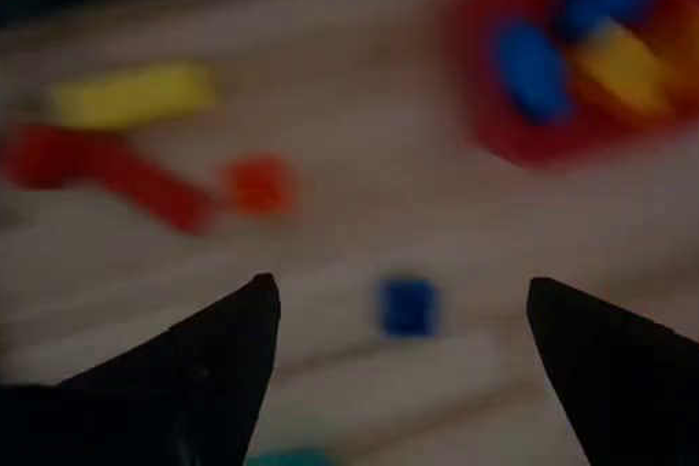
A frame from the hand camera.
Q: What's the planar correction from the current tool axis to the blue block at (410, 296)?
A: 0.013 meters to the right, then 0.082 meters down
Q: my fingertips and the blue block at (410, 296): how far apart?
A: approximately 0.170 meters
